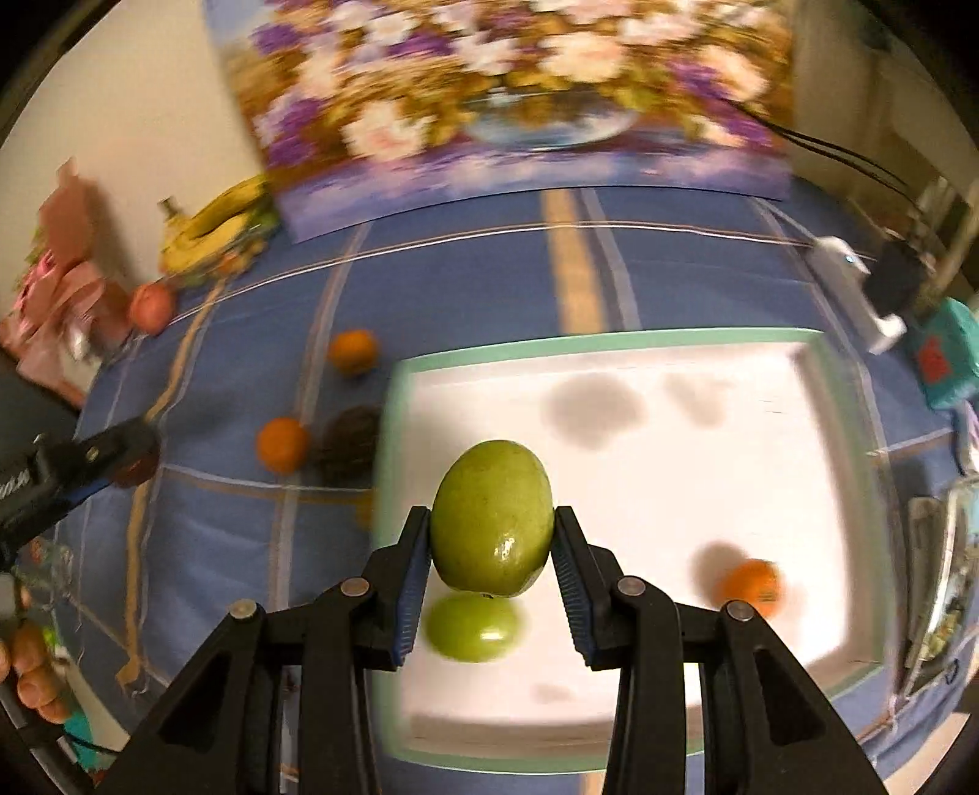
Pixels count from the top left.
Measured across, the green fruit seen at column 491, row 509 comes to 4 cm.
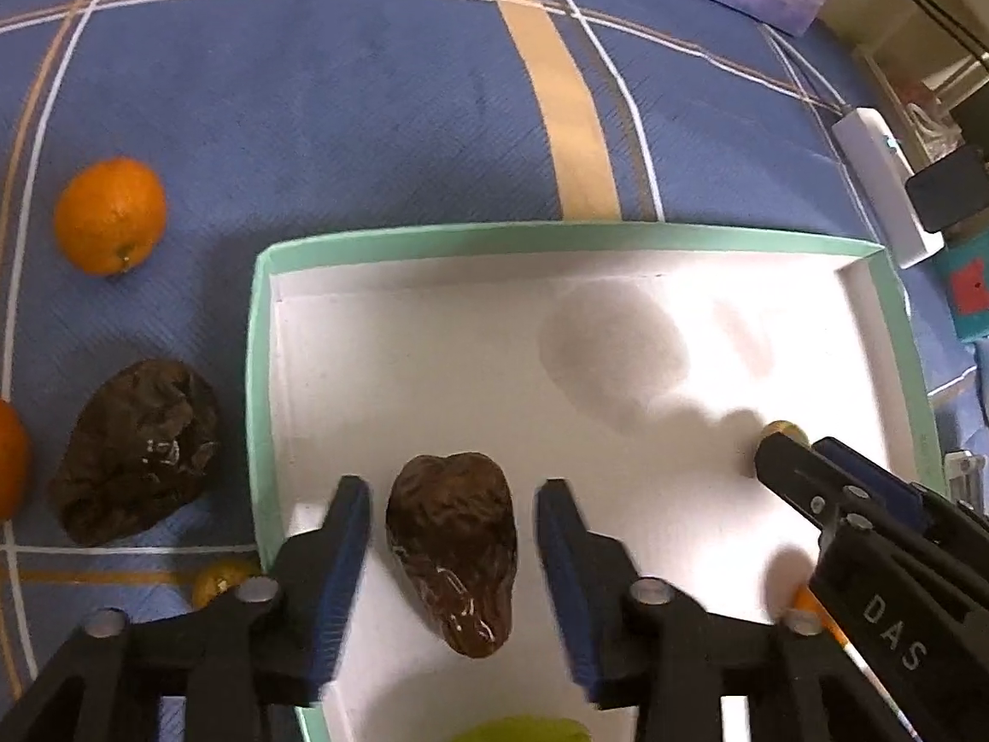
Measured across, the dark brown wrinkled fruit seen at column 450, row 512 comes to 3 cm.
